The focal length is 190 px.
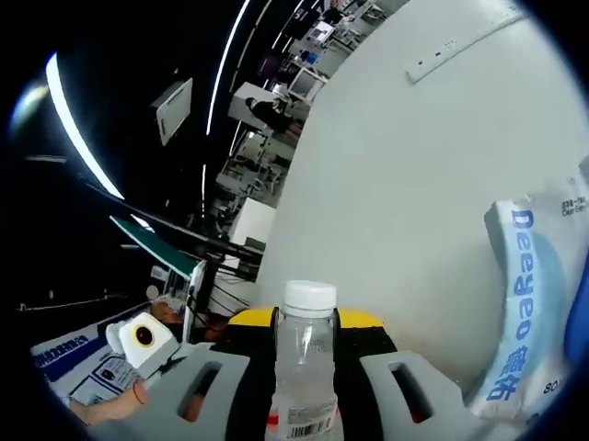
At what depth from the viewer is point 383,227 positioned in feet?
0.55

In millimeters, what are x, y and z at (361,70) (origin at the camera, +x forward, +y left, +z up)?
(371, -149, 397)

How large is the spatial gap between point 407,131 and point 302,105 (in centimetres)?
329.2

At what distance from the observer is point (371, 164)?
0.22 m

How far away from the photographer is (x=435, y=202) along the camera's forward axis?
0.398 ft

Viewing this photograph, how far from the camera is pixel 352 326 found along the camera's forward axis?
0.280 feet

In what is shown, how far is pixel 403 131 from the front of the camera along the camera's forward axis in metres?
0.18

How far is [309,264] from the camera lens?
10.40 inches

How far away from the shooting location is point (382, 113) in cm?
22.7

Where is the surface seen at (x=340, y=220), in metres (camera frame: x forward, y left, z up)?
(0.238, -0.045, 0.004)

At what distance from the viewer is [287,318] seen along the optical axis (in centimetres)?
10.0

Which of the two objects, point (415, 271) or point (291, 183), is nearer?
point (415, 271)

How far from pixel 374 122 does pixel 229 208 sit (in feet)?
17.80

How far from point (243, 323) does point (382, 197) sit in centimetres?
16.4

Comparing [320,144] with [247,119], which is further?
[247,119]

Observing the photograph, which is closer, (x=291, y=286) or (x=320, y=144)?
(x=291, y=286)

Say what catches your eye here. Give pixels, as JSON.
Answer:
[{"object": "blue-printed pack", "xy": [529, 302]}]

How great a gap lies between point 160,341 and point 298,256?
240mm
